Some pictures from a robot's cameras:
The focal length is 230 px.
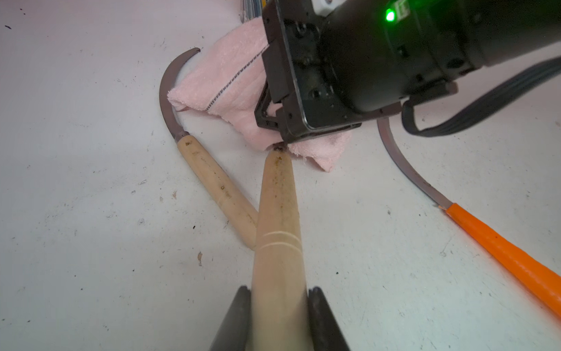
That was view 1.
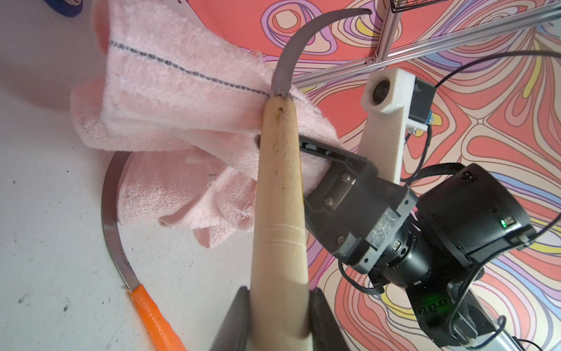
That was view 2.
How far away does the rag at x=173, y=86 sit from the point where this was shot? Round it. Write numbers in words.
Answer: Eleven centimetres
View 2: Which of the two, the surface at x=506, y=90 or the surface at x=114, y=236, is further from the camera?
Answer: The surface at x=506, y=90
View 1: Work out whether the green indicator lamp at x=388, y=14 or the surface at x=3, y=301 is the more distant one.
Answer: The surface at x=3, y=301
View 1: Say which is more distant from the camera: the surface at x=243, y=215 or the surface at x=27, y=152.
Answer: The surface at x=27, y=152
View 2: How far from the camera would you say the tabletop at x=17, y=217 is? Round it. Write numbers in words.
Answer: Sixteen centimetres
